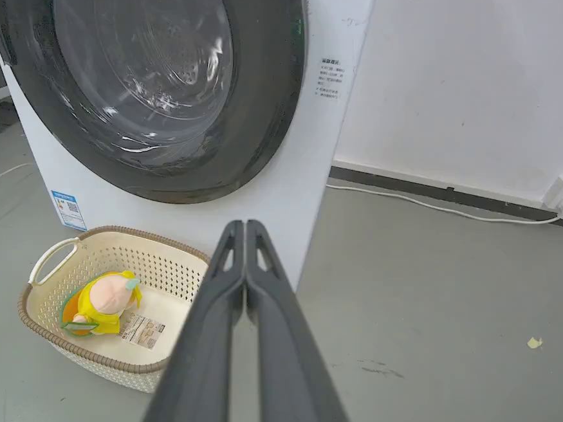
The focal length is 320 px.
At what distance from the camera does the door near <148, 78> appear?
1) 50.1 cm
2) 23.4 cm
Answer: 1
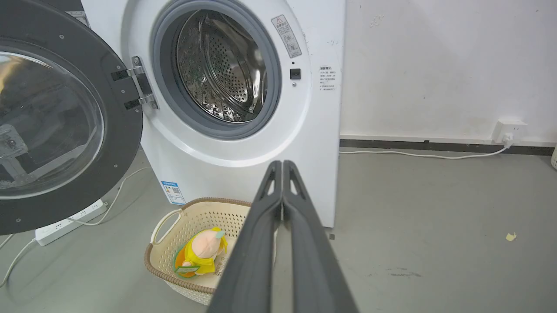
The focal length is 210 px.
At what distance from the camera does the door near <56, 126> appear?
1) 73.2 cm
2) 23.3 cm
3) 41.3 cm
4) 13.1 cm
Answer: 3
